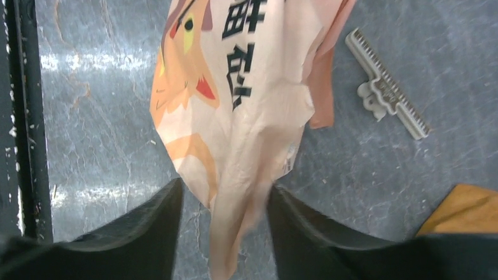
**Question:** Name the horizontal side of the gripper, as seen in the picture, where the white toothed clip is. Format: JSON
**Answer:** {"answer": "right"}

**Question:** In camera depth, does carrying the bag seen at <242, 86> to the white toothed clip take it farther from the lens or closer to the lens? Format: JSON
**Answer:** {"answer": "farther"}

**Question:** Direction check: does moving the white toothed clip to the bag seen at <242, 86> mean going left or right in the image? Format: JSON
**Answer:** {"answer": "left"}

